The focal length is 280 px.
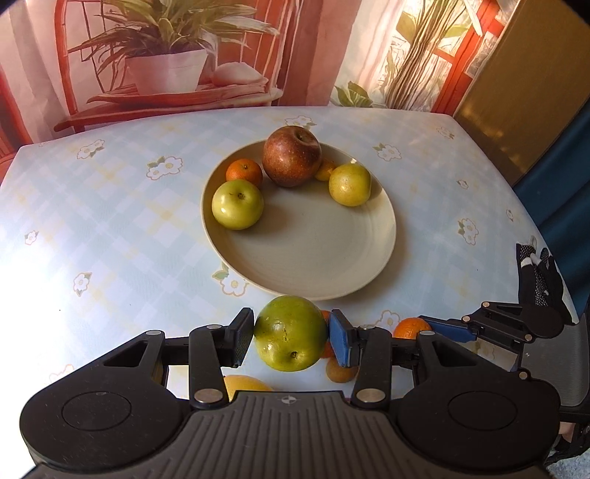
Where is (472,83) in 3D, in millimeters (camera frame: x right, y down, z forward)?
(482, -433, 508)

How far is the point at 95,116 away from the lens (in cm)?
38.4

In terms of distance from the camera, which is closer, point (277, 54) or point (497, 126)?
point (277, 54)

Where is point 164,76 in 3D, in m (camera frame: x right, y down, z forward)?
(-0.213, -0.294, 0.369)

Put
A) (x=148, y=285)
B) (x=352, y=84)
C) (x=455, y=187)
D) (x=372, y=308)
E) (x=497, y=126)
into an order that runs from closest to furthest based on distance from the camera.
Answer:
(x=148, y=285) → (x=372, y=308) → (x=455, y=187) → (x=352, y=84) → (x=497, y=126)

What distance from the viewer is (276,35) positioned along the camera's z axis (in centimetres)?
36.2

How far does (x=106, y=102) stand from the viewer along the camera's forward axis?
373 millimetres

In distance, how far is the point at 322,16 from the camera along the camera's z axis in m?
0.345

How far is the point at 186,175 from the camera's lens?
293 mm

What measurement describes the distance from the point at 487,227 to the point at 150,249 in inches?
17.35

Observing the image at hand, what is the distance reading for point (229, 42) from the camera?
0.352 meters

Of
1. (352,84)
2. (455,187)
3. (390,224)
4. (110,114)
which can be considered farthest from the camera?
(352,84)

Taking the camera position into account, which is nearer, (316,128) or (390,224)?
(390,224)

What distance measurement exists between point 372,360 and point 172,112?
1.701 feet

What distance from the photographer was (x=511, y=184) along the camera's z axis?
659mm

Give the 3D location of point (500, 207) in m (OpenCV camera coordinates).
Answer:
(0.363, -0.071, 0.369)

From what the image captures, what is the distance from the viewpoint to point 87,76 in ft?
1.002

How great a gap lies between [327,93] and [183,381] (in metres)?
0.565

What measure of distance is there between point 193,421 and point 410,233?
30.6 centimetres

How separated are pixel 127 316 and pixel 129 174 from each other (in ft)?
0.562

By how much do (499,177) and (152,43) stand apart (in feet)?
2.209

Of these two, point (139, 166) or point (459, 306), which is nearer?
point (459, 306)

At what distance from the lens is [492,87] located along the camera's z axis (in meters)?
0.479
